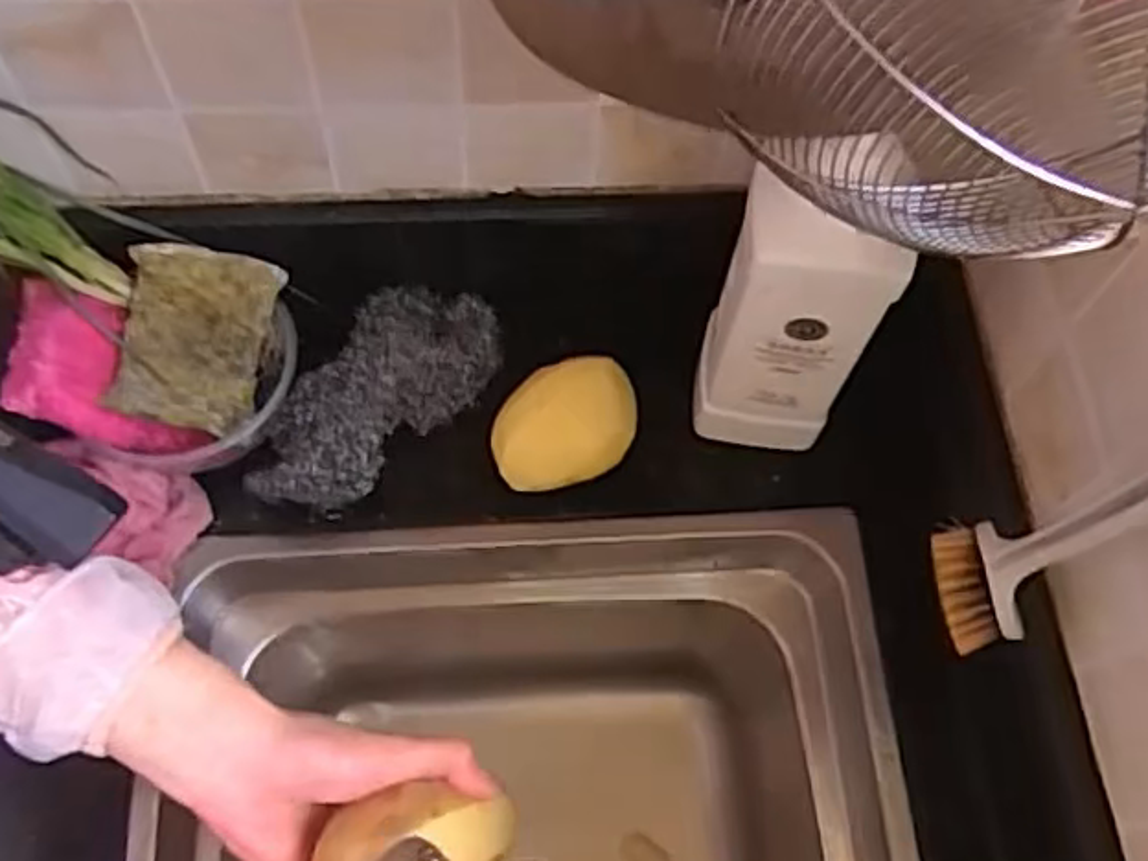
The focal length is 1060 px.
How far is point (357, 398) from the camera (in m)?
0.624
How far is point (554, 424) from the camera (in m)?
0.617
